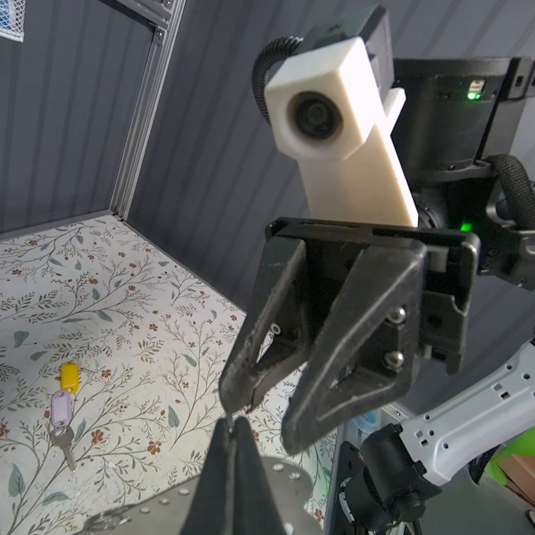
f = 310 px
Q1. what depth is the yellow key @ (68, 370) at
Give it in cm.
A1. 44.8 cm

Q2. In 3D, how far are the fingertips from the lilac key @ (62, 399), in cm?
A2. 41.3 cm

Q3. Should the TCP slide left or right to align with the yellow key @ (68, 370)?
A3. left

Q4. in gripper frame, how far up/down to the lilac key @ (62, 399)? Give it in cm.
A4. down by 25.9 cm

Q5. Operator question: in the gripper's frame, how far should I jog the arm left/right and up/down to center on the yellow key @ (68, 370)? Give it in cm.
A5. left by 23.2 cm and down by 25.1 cm

